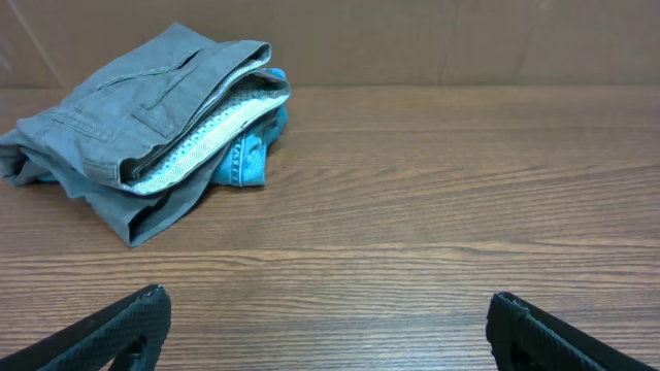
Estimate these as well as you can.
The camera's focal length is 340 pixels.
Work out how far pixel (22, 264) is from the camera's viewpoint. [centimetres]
roughly 29.5 cm
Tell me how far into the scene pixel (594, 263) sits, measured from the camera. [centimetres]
roughly 30.4 cm
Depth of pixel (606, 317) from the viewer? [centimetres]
roughly 26.2 cm
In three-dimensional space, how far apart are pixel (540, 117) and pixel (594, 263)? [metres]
roughly 0.296 m
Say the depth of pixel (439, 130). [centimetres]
roughly 49.0 cm
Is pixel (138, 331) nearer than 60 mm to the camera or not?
no
